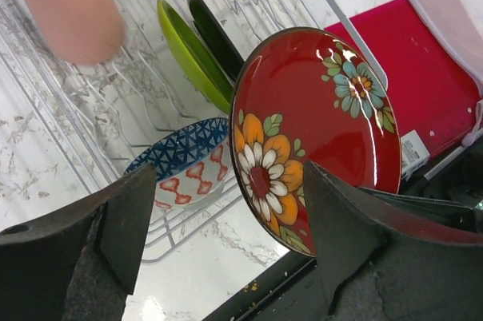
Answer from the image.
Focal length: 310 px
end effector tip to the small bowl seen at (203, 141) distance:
20.3 cm
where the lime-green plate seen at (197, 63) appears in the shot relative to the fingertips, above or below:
Above
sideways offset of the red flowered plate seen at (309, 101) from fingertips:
Right 5.9 cm
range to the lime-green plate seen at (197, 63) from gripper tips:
13.8 cm
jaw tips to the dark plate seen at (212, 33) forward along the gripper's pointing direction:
16.6 cm
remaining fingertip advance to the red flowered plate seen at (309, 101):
8.1 cm
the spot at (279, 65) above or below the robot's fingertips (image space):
Above
